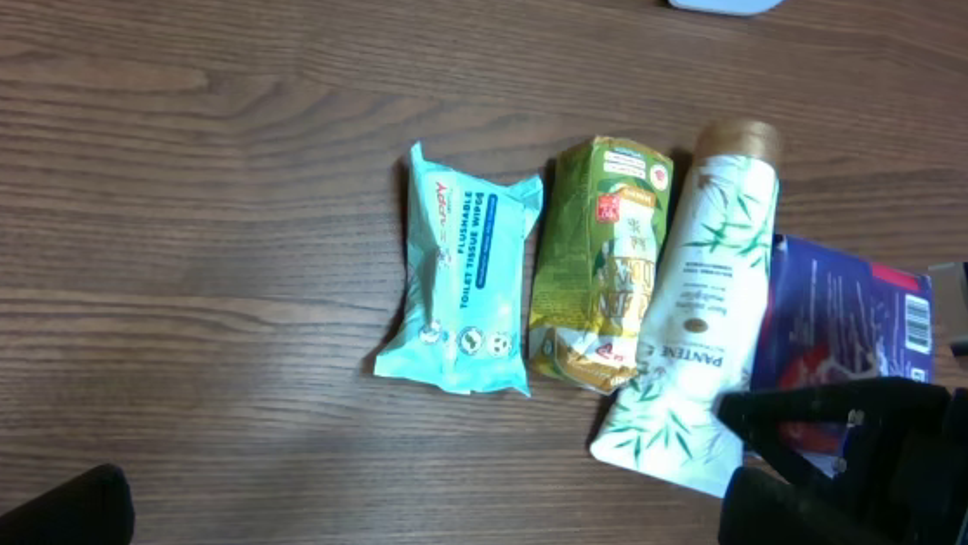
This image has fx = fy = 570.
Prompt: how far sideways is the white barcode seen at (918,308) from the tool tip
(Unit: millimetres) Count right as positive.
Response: 292

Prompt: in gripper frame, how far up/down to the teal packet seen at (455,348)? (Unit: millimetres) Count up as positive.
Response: -75

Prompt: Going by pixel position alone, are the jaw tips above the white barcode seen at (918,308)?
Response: No

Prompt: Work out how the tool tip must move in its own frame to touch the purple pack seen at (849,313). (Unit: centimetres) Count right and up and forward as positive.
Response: (24.1, -7.2, 20.5)

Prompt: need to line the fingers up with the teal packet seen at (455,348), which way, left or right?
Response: right

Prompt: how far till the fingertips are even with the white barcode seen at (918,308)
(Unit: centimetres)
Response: 21.9

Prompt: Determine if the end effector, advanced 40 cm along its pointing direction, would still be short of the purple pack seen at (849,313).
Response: No

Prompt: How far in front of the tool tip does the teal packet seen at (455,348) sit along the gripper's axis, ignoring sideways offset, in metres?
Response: 0.173

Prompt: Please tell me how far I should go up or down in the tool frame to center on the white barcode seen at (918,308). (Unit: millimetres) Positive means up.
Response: -75

